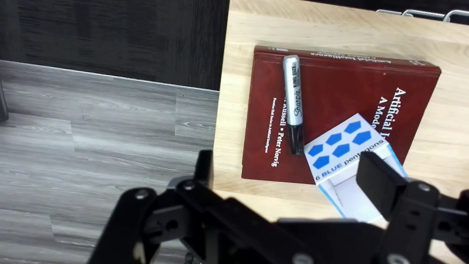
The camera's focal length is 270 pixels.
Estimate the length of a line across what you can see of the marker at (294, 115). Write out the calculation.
Physical span: about 14.0 cm
Opposite edges: (290, 55), (297, 155)
Apparent span = sqrt((297 - 290)^2 + (155 - 55)^2) = 100 px
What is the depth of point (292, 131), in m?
0.370
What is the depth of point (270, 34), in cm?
37.1
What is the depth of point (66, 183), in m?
1.589
